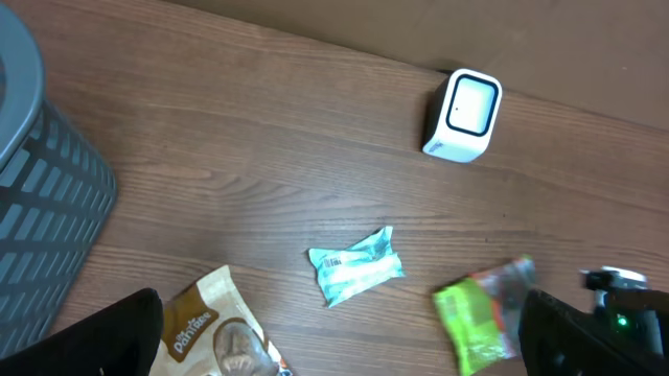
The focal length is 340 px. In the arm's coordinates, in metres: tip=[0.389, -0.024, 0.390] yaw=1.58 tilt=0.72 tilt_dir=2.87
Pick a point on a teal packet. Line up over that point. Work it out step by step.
Teal packet: pixel (353, 267)
Spot straight below the gripper: (267, 275)
Offset right in the image ≈ 0.120 m
Offset up in the image ≈ 0.012 m
Image right, in the arm's axes = (cos(yaw), sin(yaw)) = (cos(1.58), sin(1.58)) = (-0.009, 1.000)
Image up, in the arm's axes = (-sin(yaw), cos(yaw)) = (-1.000, -0.009)
Move = offset right × image right + offset up × image up = 0.120 × (-0.009, 1.000) + 0.012 × (-1.000, -0.009) = (-0.013, 0.120) m
New position = tip + move = (0.389, -0.024) + (-0.013, 0.120) = (0.376, 0.096) m
Length of the move = √((-0.013)² + 0.120²) = 0.121 m
Lined up before moving (within 0.02 m)? 0.121 ≥ 0.02, so no
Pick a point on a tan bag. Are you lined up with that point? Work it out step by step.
Tan bag: pixel (214, 344)
Spot straight below the gripper: (267, 275)
Offset right in the image ≈ -0.061 m
Offset up in the image ≈ -0.080 m
Image right, in the arm's axes = (cos(yaw), sin(yaw)) = (cos(1.58), sin(1.58)) = (-0.009, 1.000)
Image up, in the arm's axes = (-sin(yaw), cos(yaw)) = (-1.000, -0.009)
Move = offset right × image right + offset up × image up = -0.061 × (-0.009, 1.000) + (-0.080) × (-1.000, -0.009) = (0.081, -0.060) m
New position = tip + move = (0.389, -0.024) + (0.081, -0.060) = (0.470, -0.084) m
Length of the move = √(0.081² + (-0.060)²) = 0.101 m
Lined up (within 0.02 m)? 0.101 ≥ 0.02, so no
